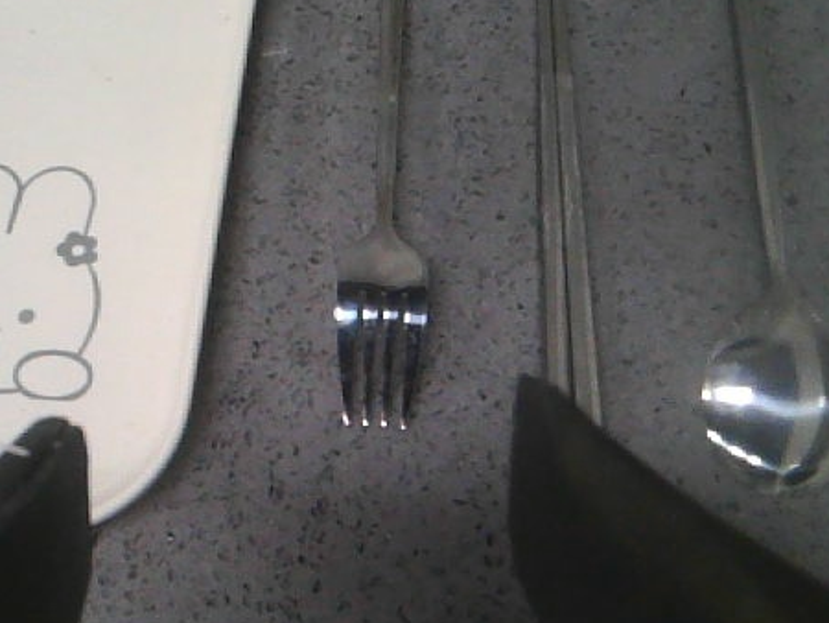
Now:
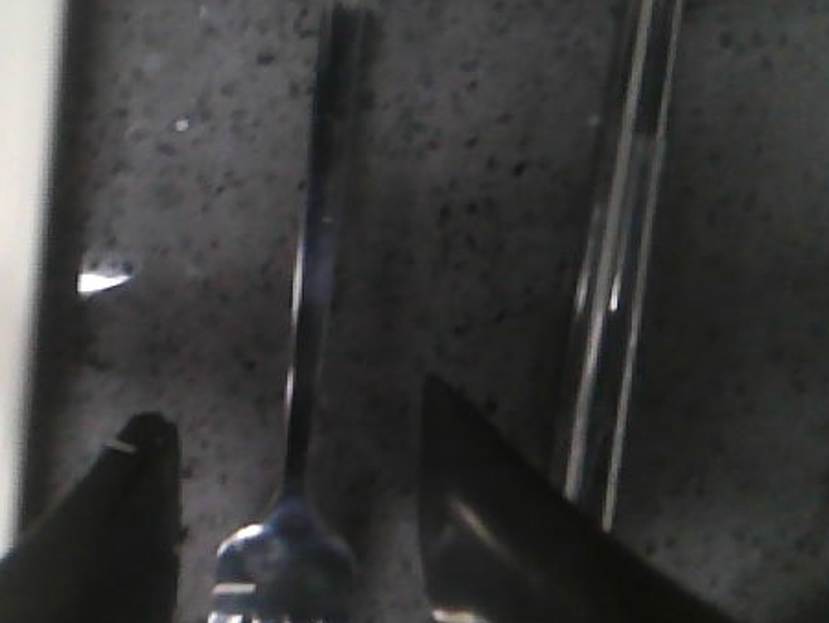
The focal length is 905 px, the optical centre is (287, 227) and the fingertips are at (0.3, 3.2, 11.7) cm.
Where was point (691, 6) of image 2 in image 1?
[572, 31]
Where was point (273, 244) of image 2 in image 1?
[361, 138]
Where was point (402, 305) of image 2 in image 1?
[438, 166]
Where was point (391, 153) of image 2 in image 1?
[423, 95]
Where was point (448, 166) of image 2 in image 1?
[456, 100]
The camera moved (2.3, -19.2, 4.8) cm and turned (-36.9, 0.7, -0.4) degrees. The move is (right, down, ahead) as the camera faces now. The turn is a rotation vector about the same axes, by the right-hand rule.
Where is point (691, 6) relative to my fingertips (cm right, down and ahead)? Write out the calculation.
Match in image 1: (572, 31)
Lens distortion: small
Corrected for the turn = (572, 31) rotated by (36.9, -0.7, 0.4) degrees = (701, -811)
Disparity in y = -811 - 6 = -817 px
Pixels from centre = -811 - 227 = -1038 px
Depth = (focal length * move down - pixels from centre * move ahead) / disparity = (905 * (-19.2) - (-1038) * 4.8) / (-817) = (-17376 - (-4982.4)) / (-817) = -12393.6 / (-817) = 15.2 cm
Right of the camera = (x - centre x) * depth / focal length = (691 - 287) * 15.2 / 905 = 6.8 cm
Down from the camera = (y - centre y) * depth / focal length = (6 - 227) * 15.2 / 905 = -3.7 cm
Offset = (right, down, depth) - fingertips = (6.8, -3.7, 15.2) - (0.3, 3.2, 11.7) = (6.5, -6.9, 3.5) cm
Is that point where the fingertips would close? no
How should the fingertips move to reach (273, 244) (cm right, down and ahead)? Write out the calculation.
Match in image 1: (361, 138)
Lens distortion: small
Corrected for the turn = (361, 138) rotated by (36.9, -0.7, 0.4) degrees = (377, -601)
Disparity in y = -601 - 244 = -845 px
Pixels from centre = -601 - 227 = -828 px
Depth = (focal length * move down - pixels from centre * move ahead) / disparity = (905 * (-19.2) - (-828) * 4.8) / (-845) = (-17376 - (-3974.4)) / (-845) = -13401.6 / (-845) = 15.9 cm
Right of the camera = (x - centre x) * depth / focal length = (273 - 287) * 15.9 / 905 = -0.2 cm
Down from the camera = (y - centre y) * depth / focal length = (244 - 227) * 15.9 / 905 = 0.3 cm
Offset = (right, down, depth) - fingertips = (-0.2, 0.3, 15.9) - (0.3, 3.2, 11.7) = (-0.5, -2.9, 4.2) cm
Is that point where the fingertips would close? no
